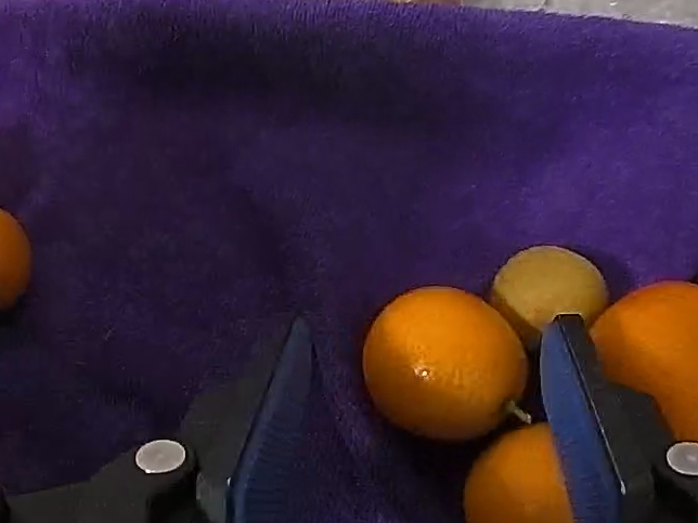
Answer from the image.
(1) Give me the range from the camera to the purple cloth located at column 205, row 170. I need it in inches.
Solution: 7.2 in.
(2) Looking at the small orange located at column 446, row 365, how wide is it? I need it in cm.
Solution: 3.2 cm.
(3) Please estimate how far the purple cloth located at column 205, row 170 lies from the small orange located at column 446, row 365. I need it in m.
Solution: 0.095 m.
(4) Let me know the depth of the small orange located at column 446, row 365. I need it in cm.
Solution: 12.5 cm.
